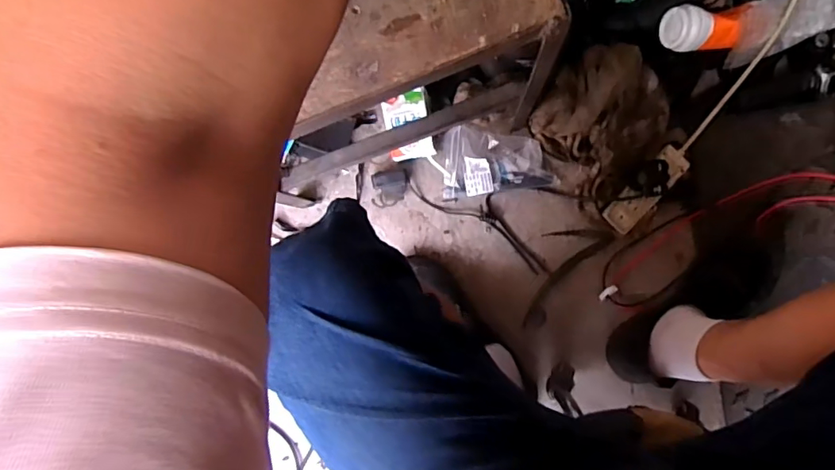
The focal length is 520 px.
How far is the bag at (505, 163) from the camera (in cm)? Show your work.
Edges: (442, 194), (554, 178)
Physical size: about 16.9 cm
Size in the image = sqrt((554 - 442)^2 + (194 - 178)^2) = 113 px
Distance from the camera = focal length * physical size / size in the image = 520 * 16.9 / 113 = 77.8 cm
